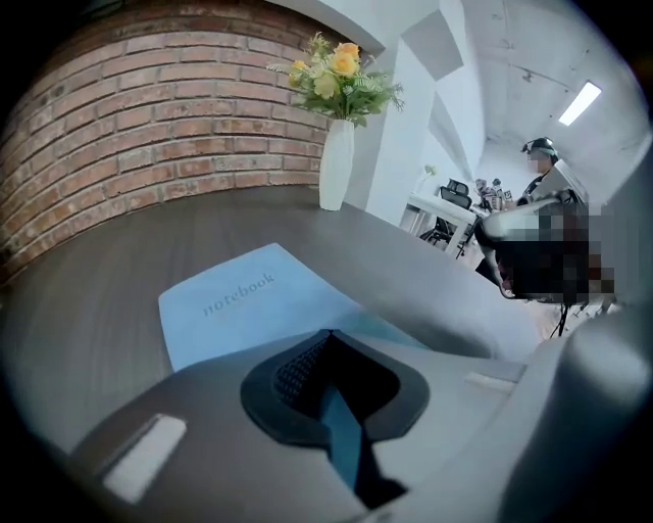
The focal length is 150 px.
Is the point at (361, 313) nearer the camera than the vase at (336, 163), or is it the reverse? The point at (361, 313).
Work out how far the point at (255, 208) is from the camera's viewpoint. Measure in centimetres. 32.0 centimetres.
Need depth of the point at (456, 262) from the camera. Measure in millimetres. 271 millimetres.
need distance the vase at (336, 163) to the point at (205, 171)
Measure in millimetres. 396 millimetres.
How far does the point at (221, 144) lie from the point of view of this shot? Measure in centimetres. 34.3 centimetres.
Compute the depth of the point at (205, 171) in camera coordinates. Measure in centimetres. 35.4 centimetres.
